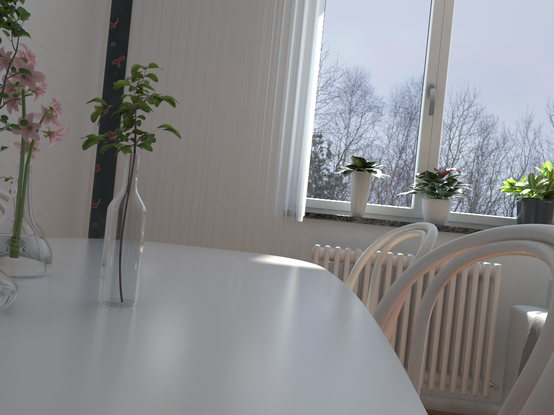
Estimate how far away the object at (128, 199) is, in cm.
60.7
